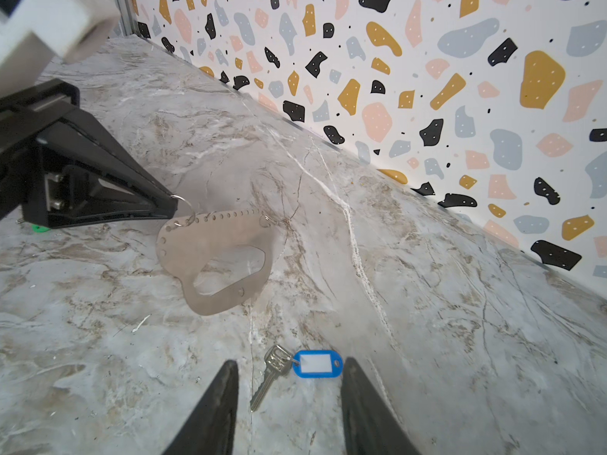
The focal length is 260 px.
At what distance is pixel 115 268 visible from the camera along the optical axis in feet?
0.86

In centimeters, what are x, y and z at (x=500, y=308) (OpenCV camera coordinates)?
(24.5, 9.4, 33.7)

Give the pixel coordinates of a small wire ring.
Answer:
[183,204]

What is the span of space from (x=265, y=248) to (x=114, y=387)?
182 millimetres

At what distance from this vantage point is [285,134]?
48.7 centimetres

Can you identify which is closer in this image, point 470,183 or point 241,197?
point 241,197

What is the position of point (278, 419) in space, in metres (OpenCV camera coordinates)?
(-0.021, 0.149, 0.215)

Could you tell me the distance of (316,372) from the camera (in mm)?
242

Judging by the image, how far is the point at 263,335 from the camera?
25.4 cm

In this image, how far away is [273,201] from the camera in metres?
0.37

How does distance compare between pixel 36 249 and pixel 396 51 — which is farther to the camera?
pixel 396 51

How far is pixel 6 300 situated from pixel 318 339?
0.29 metres

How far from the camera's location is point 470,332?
306 millimetres

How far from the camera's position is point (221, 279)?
0.28 m

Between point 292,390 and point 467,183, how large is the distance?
1.311 feet

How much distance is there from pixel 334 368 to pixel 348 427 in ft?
0.57

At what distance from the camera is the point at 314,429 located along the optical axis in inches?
8.53

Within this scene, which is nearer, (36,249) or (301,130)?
(36,249)
